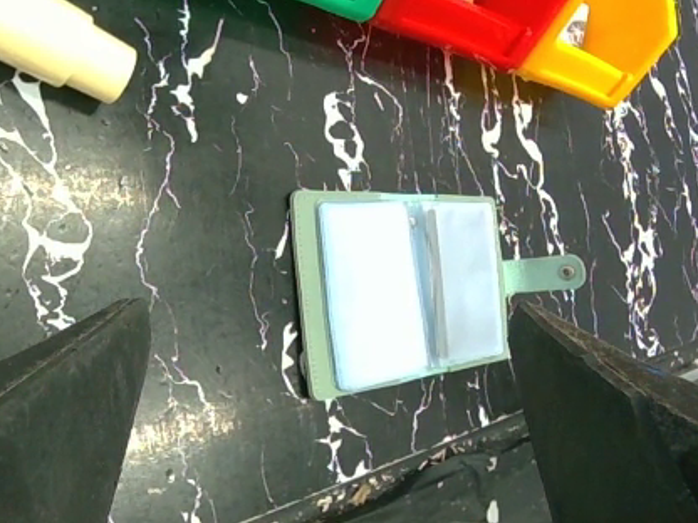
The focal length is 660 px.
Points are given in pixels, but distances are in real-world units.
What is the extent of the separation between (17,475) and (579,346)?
0.294 feet

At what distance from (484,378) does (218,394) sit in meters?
0.184

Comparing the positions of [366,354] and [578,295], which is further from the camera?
[578,295]

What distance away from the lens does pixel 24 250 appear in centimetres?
24.7

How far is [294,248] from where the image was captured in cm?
32.7

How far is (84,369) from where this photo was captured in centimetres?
11.3

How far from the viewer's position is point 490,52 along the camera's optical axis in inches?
15.13

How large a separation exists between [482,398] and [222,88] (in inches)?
9.46

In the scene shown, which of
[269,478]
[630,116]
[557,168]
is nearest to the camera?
[269,478]

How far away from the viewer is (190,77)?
299 mm

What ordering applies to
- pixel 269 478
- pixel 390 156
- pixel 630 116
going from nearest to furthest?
pixel 269 478 → pixel 390 156 → pixel 630 116

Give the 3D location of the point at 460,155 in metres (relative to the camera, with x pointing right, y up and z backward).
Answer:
(0.070, 0.067, -0.415)

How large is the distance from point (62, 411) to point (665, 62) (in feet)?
2.135

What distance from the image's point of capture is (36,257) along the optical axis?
0.820 ft

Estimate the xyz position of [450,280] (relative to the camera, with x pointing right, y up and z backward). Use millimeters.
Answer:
(59, -11, -384)

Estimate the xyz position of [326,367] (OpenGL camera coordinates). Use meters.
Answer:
(-0.011, -0.052, -0.326)

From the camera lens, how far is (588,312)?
0.493 m

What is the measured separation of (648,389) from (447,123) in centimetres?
33.3

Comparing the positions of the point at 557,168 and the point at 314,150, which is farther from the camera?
the point at 557,168

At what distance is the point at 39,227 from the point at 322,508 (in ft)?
0.624

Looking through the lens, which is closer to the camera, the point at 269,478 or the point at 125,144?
the point at 125,144

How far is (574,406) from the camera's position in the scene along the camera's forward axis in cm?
11.4

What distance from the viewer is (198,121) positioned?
0.299 metres
